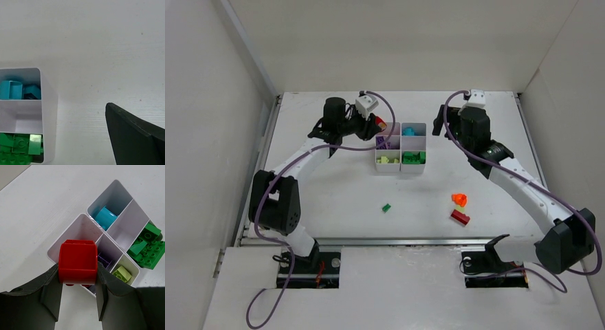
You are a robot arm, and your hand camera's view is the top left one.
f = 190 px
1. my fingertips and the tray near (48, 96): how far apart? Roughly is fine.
18 centimeters.
